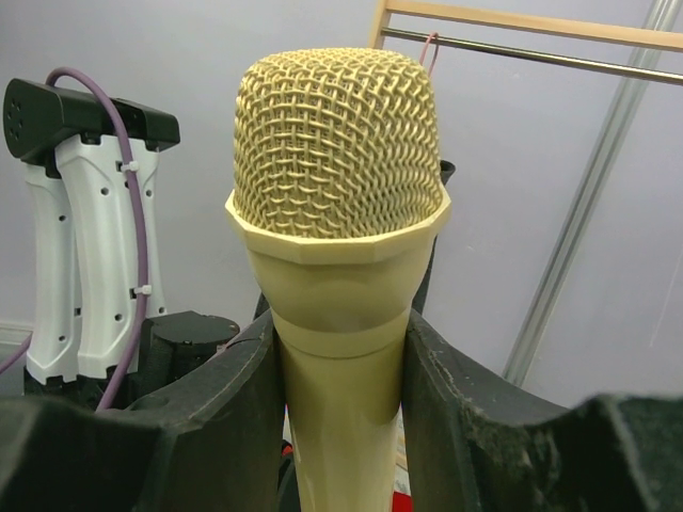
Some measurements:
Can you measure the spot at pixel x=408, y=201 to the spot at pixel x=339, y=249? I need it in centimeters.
1.7 centimeters
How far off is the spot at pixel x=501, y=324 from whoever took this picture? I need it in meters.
0.930 meters
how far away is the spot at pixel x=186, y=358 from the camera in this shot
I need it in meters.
0.283 meters
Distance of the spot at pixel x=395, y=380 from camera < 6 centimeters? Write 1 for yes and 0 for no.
0
